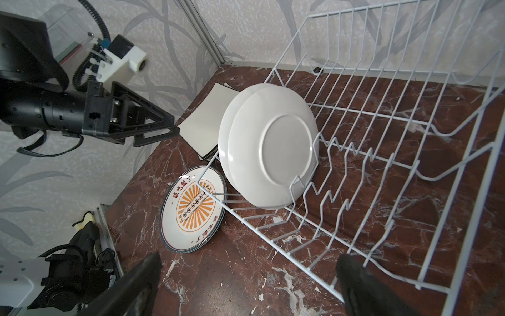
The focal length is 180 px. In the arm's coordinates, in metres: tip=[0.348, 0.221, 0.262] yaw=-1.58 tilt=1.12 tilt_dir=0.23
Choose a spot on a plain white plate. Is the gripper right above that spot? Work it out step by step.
Plain white plate: at (271, 155)
Spot straight below the gripper: (314, 277)
Gap right in the picture: about -0.015 m
Gap up in the picture: about 0.148 m
Picture right, in the arm's axes = (cos(yaw), sin(yaw)) = (cos(-1.58), sin(-1.58)) = (-0.009, -1.000)
Picture up, in the arm's axes = (-sin(yaw), cos(yaw)) = (1.000, -0.009)
Move = gap right * picture right + gap up * picture up = -0.015 * (-0.009, -1.000) + 0.148 * (1.000, -0.009) = (0.148, 0.014) m
Target = tip + move = (0.348, 0.221) + (0.148, 0.014) = (0.496, 0.235) m
Distance to move = sqrt(0.148^2 + 0.014^2) = 0.149 m
Lined up (within 0.02 m)? 0.149 >= 0.02, so no
